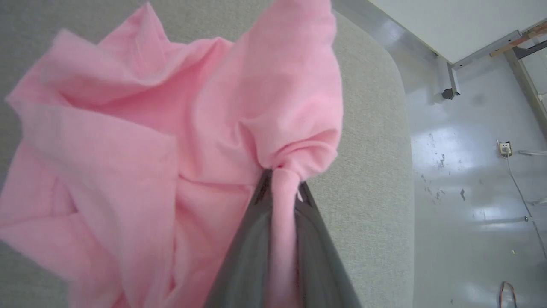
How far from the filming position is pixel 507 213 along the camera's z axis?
3.916 feet

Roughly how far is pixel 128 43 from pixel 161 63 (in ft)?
0.081

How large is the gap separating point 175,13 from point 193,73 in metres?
0.085

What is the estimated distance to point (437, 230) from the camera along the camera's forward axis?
34.92 inches

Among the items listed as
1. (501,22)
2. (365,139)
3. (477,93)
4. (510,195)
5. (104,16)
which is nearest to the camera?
(104,16)

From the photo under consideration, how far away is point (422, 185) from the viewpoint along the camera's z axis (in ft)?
2.993

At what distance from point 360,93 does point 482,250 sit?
1.288m

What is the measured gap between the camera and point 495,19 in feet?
2.750

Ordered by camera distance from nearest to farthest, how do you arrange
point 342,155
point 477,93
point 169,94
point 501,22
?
point 169,94 < point 342,155 < point 501,22 < point 477,93

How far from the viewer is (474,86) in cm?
140.2

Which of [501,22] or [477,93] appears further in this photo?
[477,93]

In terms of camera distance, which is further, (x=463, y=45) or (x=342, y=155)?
(x=463, y=45)

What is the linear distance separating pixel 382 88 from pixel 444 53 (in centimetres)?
110.0

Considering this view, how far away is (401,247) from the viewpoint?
0.830 feet

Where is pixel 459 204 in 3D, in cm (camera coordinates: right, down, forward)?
(89.5, 25.0, 99.9)

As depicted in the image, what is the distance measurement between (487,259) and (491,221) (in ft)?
0.707

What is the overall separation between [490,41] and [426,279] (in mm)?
1101

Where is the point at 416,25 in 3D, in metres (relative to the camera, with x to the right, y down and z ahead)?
(0.651, -0.585, 0.949)

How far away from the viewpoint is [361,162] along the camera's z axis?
0.247m

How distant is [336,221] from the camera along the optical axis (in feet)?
0.685

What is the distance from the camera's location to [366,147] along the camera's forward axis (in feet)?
0.844

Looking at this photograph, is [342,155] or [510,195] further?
[510,195]

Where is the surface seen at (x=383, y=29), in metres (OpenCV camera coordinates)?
(0.536, -0.610, 1.027)
